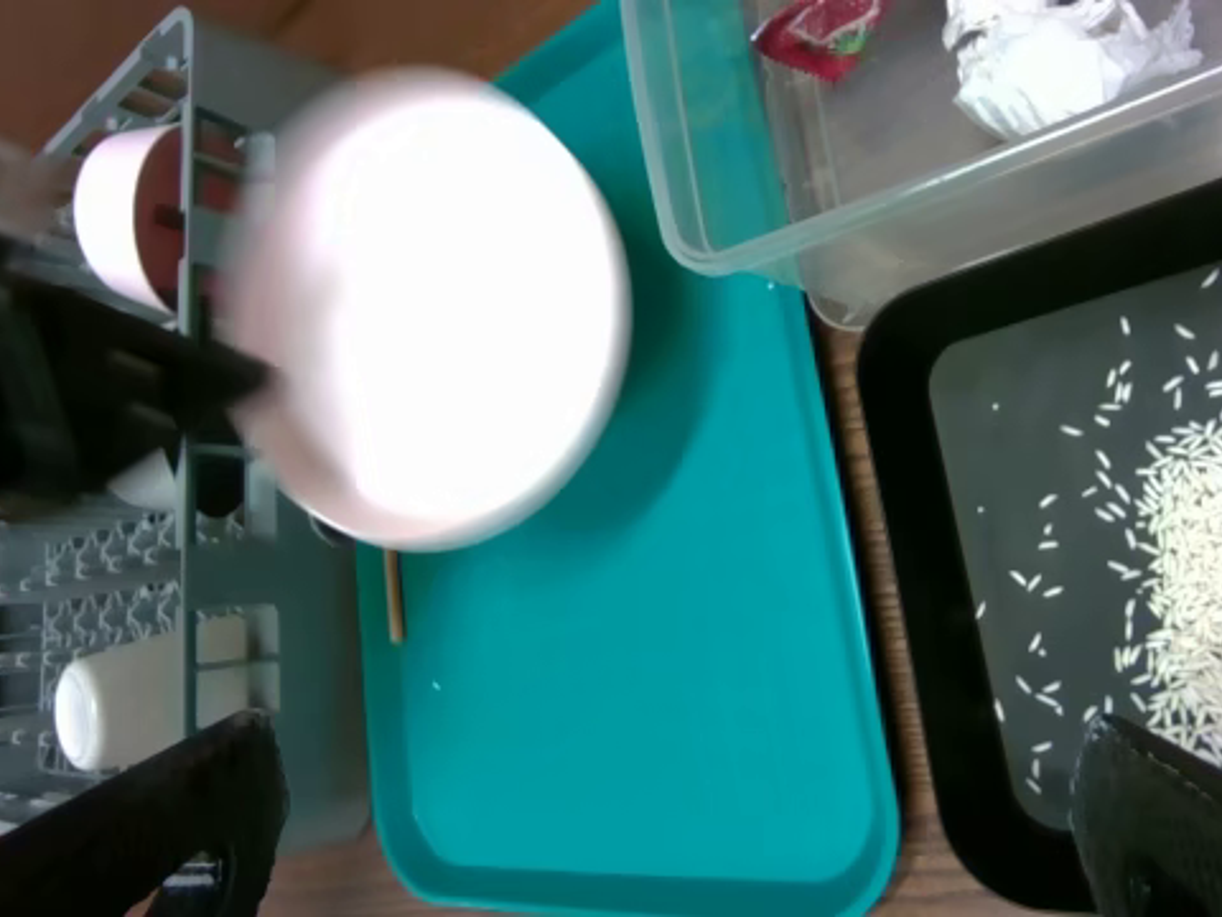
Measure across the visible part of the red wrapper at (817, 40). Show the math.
Actual size ≈ 4.2 cm
Edge pixels: (754, 40), (864, 40)
Apparent size = 864 − 754 = 110 px
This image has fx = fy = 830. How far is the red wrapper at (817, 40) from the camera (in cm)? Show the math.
Distance = focal length × actual size / apparent size = 830 × 4.2 / 110 = 31.7 cm
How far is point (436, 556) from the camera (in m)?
0.454
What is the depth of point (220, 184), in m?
0.478
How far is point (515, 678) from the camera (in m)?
0.409
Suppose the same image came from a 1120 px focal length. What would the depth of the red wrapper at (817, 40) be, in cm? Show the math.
Distance = focal length × actual size / apparent size = 1120 × 4.2 / 110 = 42.8 cm
